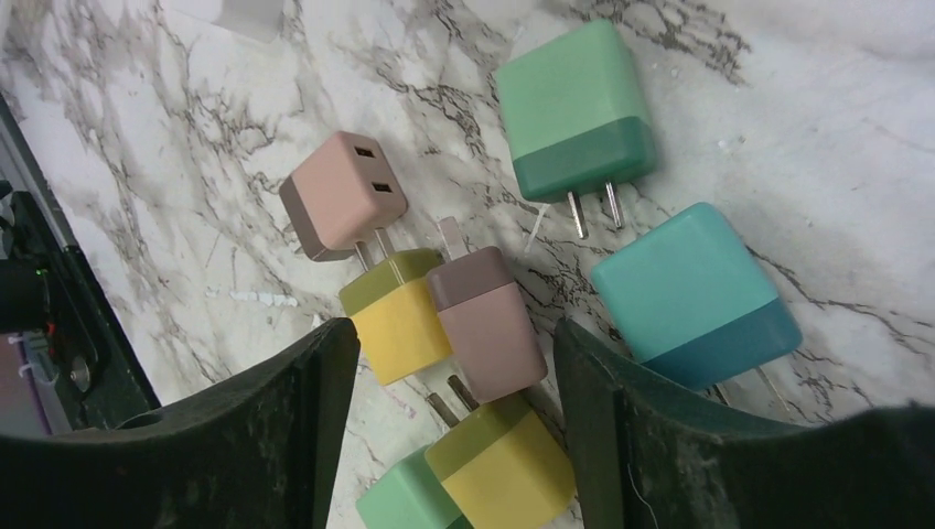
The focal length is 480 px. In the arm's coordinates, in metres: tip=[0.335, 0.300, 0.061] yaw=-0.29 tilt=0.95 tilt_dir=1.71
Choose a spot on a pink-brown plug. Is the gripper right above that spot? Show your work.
Pink-brown plug: at (485, 325)
Spot straight below the gripper: (481, 320)
Offset right in the picture ≈ 0.002 m
Offset up in the picture ≈ -0.002 m
Picture right, in the arm's axes = (cos(yaw), sin(yaw)) = (cos(-0.29), sin(-0.29)) = (0.958, -0.286)
Picture up, in the arm's axes = (-sin(yaw), cos(yaw)) = (0.286, 0.958)
Move = offset right * picture right + offset up * picture up = 0.002 * (0.958, -0.286) + (-0.002) * (0.286, 0.958) = (0.001, -0.002) m
New position = tip + move = (0.335, 0.300) + (0.001, -0.002) = (0.336, 0.298) m
Length of the move = sqrt(0.001^2 + (-0.002)^2) = 0.002 m
Lined up (within 0.02 m)? 0.002 < 0.02, so yes
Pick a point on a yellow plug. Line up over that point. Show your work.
Yellow plug: at (507, 468)
Spot straight below the gripper: (481, 320)
Offset right in the picture ≈ 0.008 m
Offset up in the picture ≈ -0.052 m
Picture right, in the arm's axes = (cos(yaw), sin(yaw)) = (cos(-0.29), sin(-0.29)) = (0.958, -0.286)
Picture up, in the arm's axes = (-sin(yaw), cos(yaw)) = (0.286, 0.958)
Move = offset right * picture right + offset up * picture up = 0.008 * (0.958, -0.286) + (-0.052) * (0.286, 0.958) = (-0.007, -0.052) m
New position = tip + move = (0.335, 0.300) + (-0.007, -0.052) = (0.328, 0.248) m
Length of the move = sqrt((-0.007)^2 + (-0.052)^2) = 0.052 m
Lined up before moving (within 0.02 m)? 0.052 >= 0.02, so no
